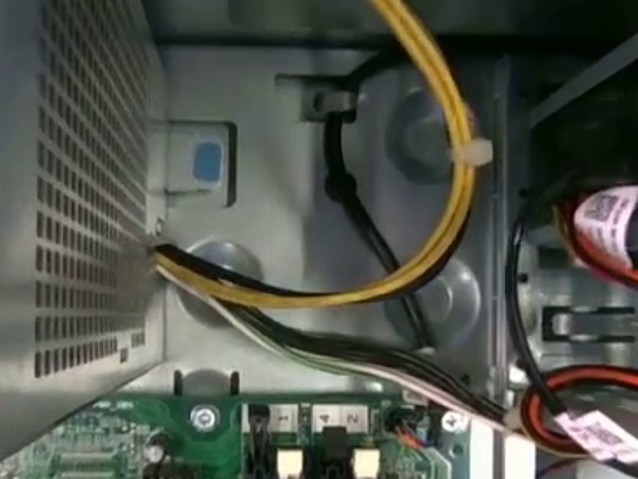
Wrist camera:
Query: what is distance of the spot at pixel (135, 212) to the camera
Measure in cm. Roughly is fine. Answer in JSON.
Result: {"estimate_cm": 15}
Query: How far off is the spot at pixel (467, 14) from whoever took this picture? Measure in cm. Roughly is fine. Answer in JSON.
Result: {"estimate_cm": 20}
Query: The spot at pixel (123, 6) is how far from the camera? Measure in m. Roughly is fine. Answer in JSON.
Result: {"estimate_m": 0.14}
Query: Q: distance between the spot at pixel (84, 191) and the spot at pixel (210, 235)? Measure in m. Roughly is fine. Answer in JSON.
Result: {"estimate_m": 0.11}
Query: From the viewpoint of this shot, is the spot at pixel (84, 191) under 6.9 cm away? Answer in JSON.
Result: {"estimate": false}
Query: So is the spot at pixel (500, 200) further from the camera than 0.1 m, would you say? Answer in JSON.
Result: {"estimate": true}
